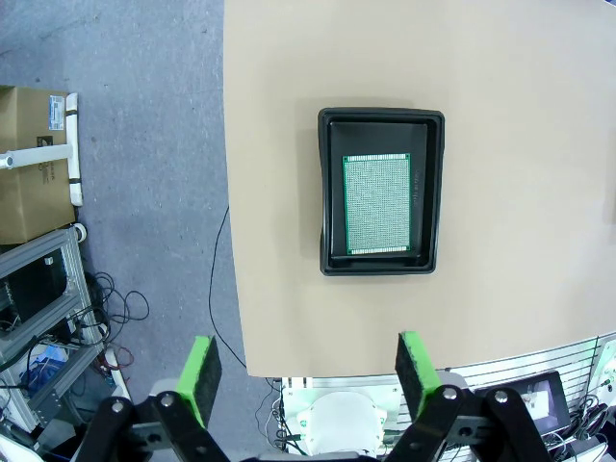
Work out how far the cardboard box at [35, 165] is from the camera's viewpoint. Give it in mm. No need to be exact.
1010 millimetres

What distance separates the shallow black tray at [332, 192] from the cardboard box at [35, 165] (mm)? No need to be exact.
1251 millimetres

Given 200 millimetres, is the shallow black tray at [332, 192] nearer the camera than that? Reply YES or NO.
NO

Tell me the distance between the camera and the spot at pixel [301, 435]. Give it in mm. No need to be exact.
642 millimetres

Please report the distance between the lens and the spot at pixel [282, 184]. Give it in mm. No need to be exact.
403 millimetres

